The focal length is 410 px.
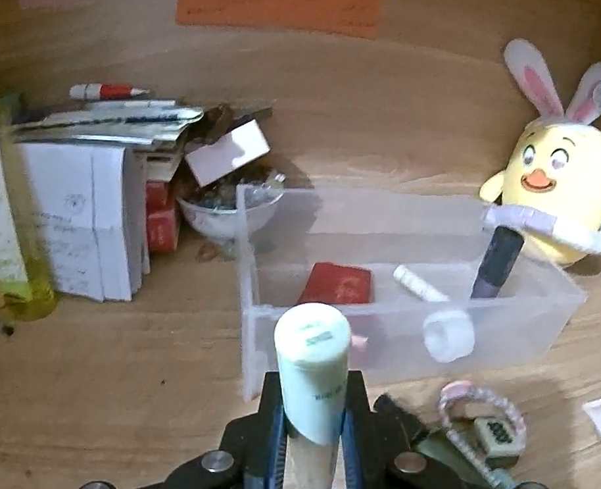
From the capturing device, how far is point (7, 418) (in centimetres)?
20.1

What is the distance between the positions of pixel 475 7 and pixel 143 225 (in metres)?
0.43

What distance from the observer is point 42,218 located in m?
0.28

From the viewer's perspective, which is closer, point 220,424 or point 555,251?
point 220,424

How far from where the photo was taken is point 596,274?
43.2 cm

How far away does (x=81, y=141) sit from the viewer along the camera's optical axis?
261mm

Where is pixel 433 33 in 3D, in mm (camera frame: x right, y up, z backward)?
(147, 243, -398)

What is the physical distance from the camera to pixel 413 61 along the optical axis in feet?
1.35

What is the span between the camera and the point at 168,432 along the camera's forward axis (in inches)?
8.61

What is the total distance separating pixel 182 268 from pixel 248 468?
0.31 metres

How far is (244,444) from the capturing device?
82mm

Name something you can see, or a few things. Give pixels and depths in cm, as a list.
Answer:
- dark purple tube (497,262): 29.3 cm
- round white cap (448,336): 25.0 cm
- wooden desk (53,417): 21.1 cm
- white stick (420,285): 34.6 cm
- red flat case (339,283): 34.7 cm
- mint-green cap (313,378): 7.7 cm

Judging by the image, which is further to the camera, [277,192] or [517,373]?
[277,192]

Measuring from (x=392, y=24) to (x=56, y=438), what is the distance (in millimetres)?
479

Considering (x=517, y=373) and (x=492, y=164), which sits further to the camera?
(x=492, y=164)

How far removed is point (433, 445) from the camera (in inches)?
7.20

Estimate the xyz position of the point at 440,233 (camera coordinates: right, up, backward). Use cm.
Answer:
(14.1, 1.3, -39.2)

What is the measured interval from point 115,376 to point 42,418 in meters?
0.06
